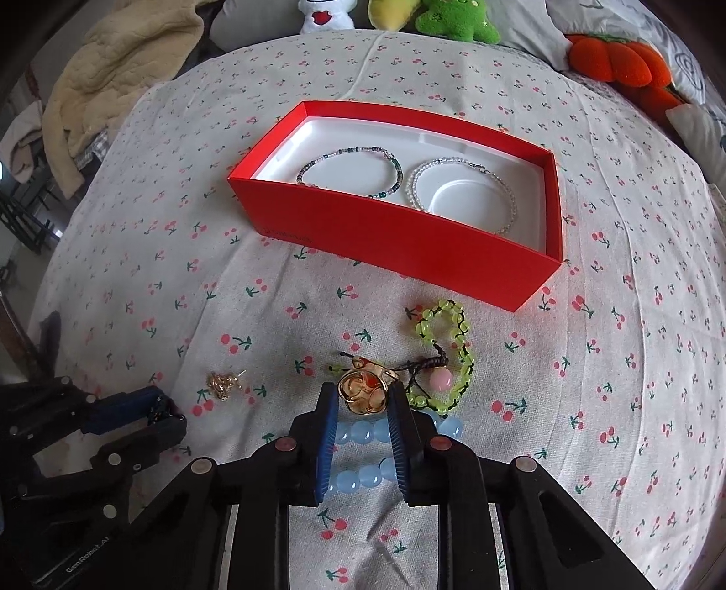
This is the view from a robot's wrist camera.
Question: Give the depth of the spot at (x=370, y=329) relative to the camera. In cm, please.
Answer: Roughly 14.8 cm from the viewpoint.

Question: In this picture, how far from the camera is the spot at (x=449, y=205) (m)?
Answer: That's 0.145 m.

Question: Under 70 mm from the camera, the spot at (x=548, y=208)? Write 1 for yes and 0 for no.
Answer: 0

